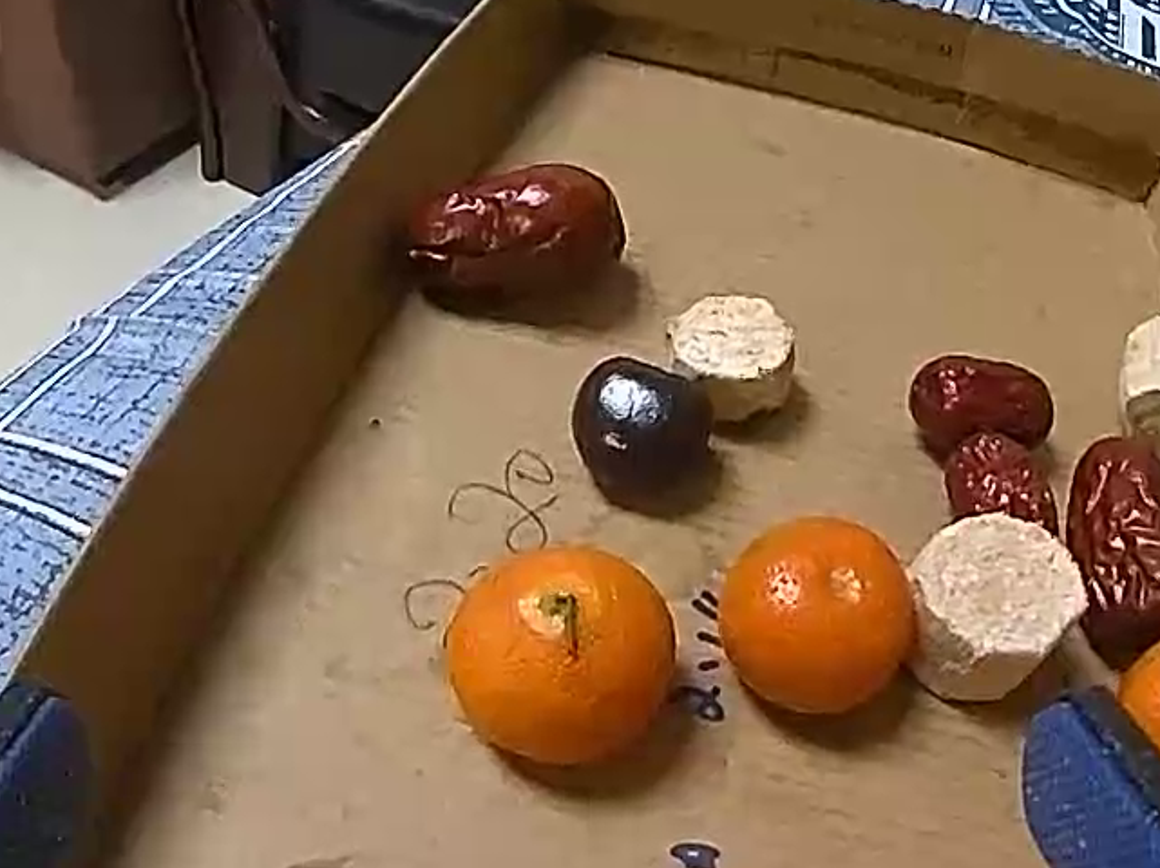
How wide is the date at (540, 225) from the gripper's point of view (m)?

0.027 metres

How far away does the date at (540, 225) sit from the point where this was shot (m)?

0.233 metres

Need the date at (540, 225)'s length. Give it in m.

0.047 metres

